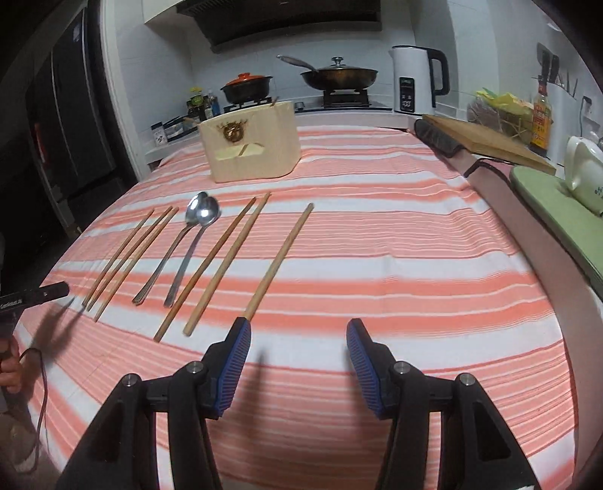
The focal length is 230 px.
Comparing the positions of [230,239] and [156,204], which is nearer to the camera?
[230,239]

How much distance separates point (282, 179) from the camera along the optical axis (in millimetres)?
373

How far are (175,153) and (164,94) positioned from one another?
49.6 cm

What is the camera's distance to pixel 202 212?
0.972 ft

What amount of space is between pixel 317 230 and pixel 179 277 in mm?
158

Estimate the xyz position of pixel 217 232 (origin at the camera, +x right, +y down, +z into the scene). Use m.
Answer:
(-0.100, -0.035, 0.277)

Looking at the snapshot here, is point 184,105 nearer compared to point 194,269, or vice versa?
point 194,269

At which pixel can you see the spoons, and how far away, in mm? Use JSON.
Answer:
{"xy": [206, 211], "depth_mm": 297}

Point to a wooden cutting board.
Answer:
[486, 141]

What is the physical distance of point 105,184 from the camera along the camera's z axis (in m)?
0.830

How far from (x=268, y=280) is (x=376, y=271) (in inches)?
3.75

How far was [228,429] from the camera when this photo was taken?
111mm

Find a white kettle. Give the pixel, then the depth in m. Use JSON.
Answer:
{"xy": [415, 81], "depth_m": 0.467}

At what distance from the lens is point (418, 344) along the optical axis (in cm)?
13.7

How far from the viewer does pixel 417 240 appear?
8.39 inches

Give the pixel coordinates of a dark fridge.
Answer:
(68, 124)

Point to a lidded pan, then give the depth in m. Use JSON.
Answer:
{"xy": [338, 78], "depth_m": 0.652}

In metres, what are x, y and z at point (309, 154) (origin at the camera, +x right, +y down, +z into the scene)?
(0.027, -0.223, 0.451)

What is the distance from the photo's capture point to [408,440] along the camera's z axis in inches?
1.71

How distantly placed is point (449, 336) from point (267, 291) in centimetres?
15.2

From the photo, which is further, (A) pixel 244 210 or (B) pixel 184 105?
(B) pixel 184 105

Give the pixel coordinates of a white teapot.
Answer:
[582,169]

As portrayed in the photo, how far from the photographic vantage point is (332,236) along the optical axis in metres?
0.238
